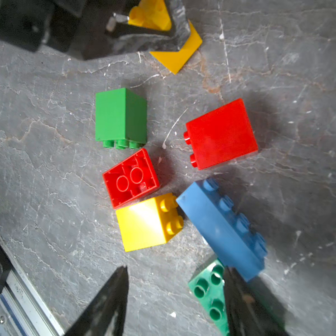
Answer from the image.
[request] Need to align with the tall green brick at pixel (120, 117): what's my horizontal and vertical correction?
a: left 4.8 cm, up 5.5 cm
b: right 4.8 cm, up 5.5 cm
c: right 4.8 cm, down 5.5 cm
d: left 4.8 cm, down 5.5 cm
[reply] a
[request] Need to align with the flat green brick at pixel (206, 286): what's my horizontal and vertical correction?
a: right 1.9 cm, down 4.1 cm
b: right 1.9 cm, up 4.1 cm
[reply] a
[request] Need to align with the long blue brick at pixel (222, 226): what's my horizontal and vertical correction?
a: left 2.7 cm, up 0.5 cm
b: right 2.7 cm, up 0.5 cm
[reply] b
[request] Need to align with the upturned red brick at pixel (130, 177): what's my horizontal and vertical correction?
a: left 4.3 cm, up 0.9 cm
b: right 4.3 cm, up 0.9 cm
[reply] a
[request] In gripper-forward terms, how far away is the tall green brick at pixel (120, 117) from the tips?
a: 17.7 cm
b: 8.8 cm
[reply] b
